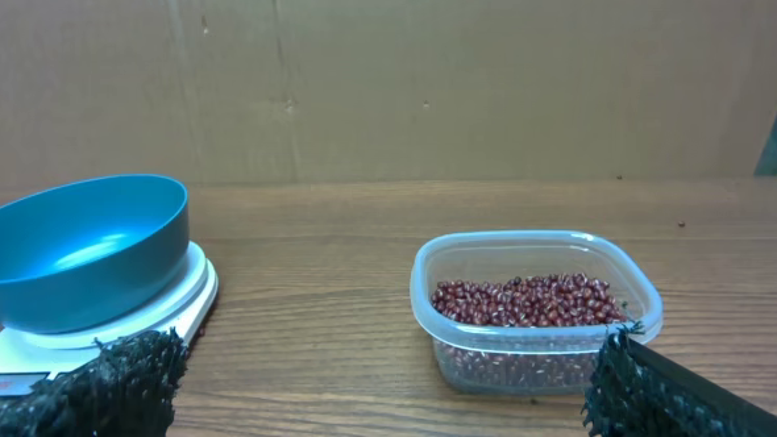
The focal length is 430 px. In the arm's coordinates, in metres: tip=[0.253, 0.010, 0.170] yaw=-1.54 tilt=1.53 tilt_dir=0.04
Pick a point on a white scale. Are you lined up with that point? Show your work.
White scale: at (24, 357)
Spot straight below the gripper: below the image
Offset right in the image ≈ -0.278 m
Offset up in the image ≈ 0.155 m
Image right, in the arm's axes = (cos(yaw), sin(yaw)) = (cos(-1.54), sin(-1.54)) = (0.031, -1.000)
Image up, in the arm's axes = (-sin(yaw), cos(yaw)) = (1.000, 0.031)
Move = offset right × image right + offset up × image up = -0.278 × (0.031, -1.000) + 0.155 × (1.000, 0.031) = (0.146, 0.283) m
New position = tip + move = (0.253, 0.010) + (0.146, 0.283) = (0.399, 0.293) m
Length of the move = √(0.146² + 0.283²) = 0.318 m
Lined up (within 0.02 m)? 0.318 ≥ 0.02, so no
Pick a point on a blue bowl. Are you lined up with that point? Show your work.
Blue bowl: at (80, 248)
Spot straight below the gripper: below the image
Offset right in the image ≈ -0.299 m
Offset up in the image ≈ 0.262 m
Image right, in the arm's axes = (cos(yaw), sin(yaw)) = (cos(-1.54), sin(-1.54)) = (0.031, -1.000)
Image up, in the arm's axes = (-sin(yaw), cos(yaw)) = (1.000, 0.031)
Move = offset right × image right + offset up × image up = -0.299 × (0.031, -1.000) + 0.262 × (1.000, 0.031) = (0.253, 0.307) m
New position = tip + move = (0.253, 0.010) + (0.253, 0.307) = (0.506, 0.317) m
Length of the move = √(0.253² + 0.307²) = 0.398 m
Lined up (within 0.02 m)? 0.398 ≥ 0.02, so no
